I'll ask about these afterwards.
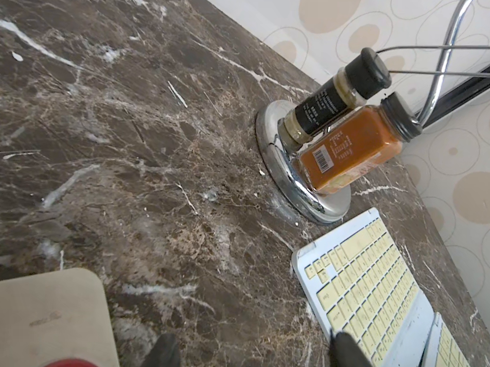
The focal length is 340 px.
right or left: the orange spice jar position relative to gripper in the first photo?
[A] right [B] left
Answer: A
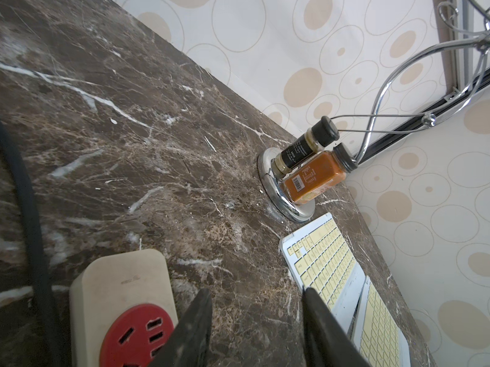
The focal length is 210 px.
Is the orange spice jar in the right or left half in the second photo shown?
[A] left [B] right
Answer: B
